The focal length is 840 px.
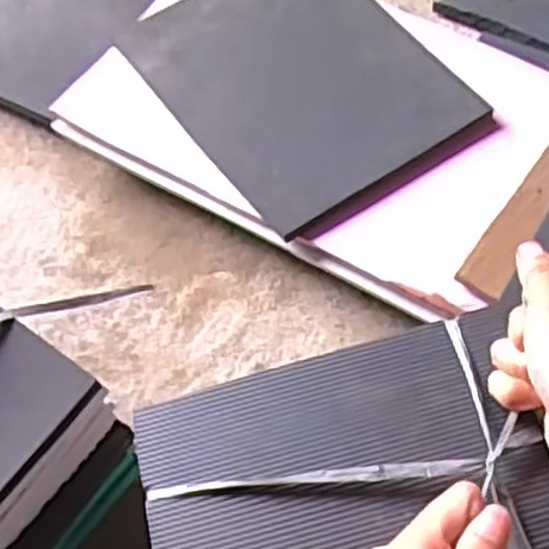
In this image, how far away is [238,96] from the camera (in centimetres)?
76.1

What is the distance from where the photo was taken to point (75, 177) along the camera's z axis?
818 mm

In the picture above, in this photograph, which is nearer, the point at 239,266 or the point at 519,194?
the point at 519,194

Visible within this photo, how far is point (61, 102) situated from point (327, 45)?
0.820ft

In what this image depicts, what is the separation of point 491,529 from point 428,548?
0.025 metres

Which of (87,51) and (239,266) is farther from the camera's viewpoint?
(87,51)

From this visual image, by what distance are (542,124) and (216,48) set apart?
0.304m

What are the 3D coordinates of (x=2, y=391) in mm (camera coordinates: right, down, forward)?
(-170, 73, 531)

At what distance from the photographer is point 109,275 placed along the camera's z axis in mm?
762

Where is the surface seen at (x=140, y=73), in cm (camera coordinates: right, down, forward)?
(-12.3, -18.6, 78.6)

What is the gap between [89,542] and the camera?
596 millimetres

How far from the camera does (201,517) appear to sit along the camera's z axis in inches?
15.64

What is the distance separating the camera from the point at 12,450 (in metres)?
0.511

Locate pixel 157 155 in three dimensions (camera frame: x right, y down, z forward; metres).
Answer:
(-0.103, -0.105, 0.750)

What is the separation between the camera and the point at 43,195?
0.813 metres

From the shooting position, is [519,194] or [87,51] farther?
[87,51]

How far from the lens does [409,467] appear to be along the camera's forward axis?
386 millimetres

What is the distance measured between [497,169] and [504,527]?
44.5 centimetres

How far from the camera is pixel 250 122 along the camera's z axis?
74.6 cm

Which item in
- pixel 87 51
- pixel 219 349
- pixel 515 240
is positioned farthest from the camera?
pixel 87 51

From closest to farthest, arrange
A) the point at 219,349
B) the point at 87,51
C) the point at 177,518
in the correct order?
the point at 177,518 < the point at 219,349 < the point at 87,51

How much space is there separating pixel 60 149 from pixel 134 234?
0.134 metres

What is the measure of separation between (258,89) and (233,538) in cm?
47.2
